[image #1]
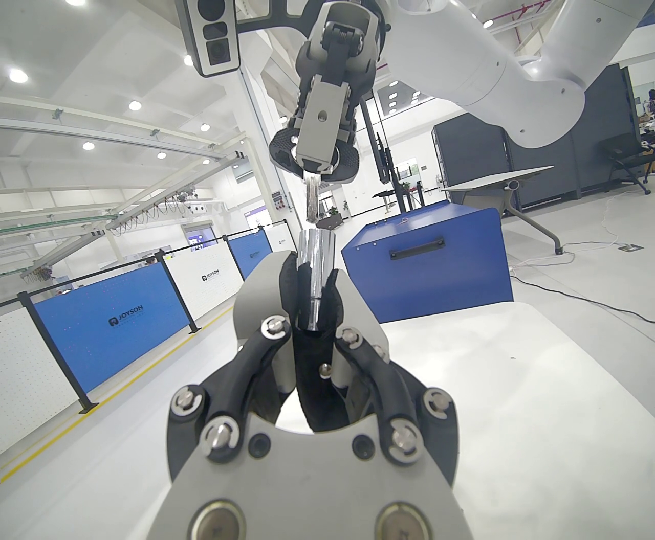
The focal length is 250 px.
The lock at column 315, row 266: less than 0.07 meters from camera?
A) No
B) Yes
A
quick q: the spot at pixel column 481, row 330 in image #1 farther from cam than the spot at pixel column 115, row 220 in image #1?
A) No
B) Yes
A
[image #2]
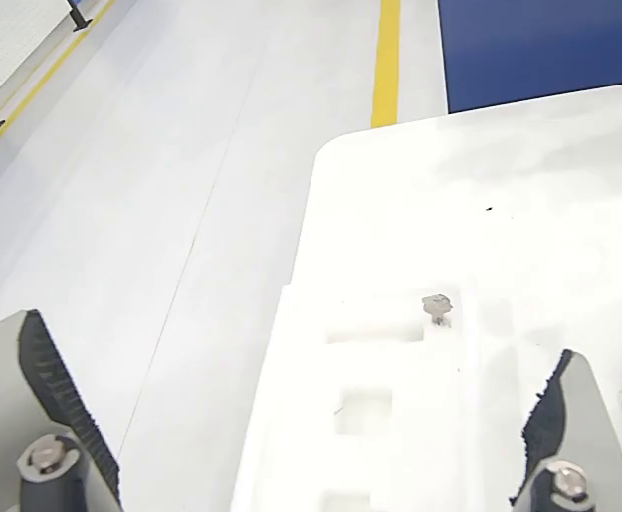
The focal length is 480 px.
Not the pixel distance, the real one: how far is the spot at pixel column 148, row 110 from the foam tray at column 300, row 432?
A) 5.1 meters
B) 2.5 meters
B
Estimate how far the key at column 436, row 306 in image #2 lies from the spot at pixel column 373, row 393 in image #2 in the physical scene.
0.1 meters
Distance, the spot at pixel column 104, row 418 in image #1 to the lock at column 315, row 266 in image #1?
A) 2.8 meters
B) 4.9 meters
A
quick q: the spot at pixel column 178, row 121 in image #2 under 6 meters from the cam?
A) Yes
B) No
A
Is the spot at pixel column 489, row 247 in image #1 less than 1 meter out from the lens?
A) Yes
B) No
A
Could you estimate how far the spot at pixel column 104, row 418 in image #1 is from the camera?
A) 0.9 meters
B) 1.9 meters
B
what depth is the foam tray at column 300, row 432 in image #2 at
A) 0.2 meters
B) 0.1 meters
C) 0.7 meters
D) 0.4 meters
D
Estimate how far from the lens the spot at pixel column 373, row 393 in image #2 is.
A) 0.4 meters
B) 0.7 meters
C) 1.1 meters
A
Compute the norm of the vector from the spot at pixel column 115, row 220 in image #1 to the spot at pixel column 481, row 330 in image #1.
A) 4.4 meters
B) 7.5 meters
B
